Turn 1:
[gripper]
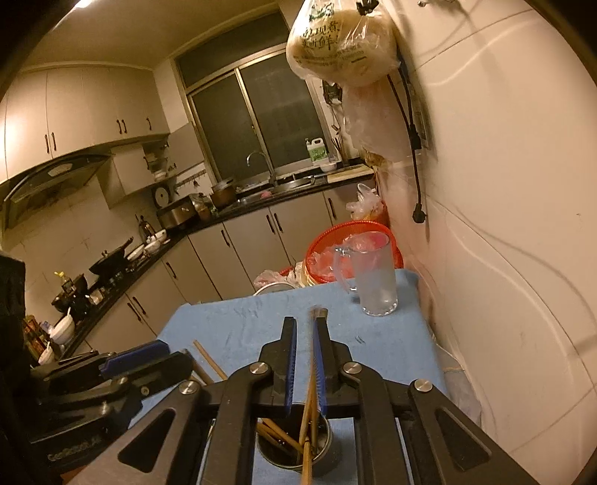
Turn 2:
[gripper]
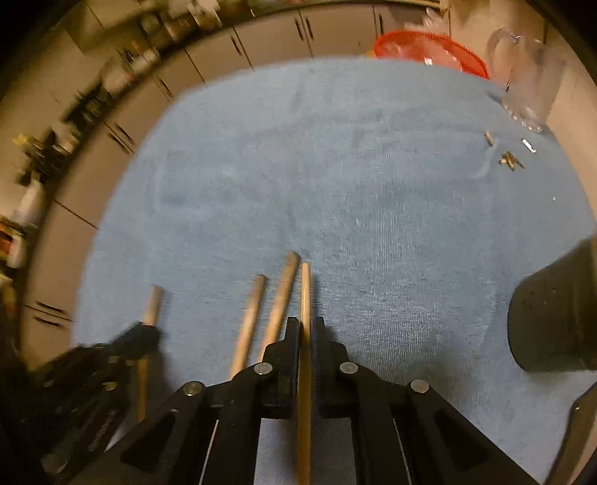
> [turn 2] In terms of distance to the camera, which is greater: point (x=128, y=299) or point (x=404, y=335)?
point (x=128, y=299)
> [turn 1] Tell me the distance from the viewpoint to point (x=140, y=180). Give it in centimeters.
146.2 cm
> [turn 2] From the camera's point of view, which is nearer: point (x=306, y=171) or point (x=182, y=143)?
point (x=306, y=171)
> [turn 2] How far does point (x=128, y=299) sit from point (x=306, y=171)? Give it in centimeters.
21.3 cm
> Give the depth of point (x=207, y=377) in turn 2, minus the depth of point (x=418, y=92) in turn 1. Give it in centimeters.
-17.8 cm
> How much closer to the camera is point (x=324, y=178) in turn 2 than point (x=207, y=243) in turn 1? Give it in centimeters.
149.9 cm
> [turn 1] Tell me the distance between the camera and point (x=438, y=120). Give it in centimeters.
30.1 cm
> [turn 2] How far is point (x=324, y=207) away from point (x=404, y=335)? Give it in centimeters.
10.5 cm
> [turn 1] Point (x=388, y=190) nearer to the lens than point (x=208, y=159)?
yes
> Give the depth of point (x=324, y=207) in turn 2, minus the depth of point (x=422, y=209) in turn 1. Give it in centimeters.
-40.1 cm
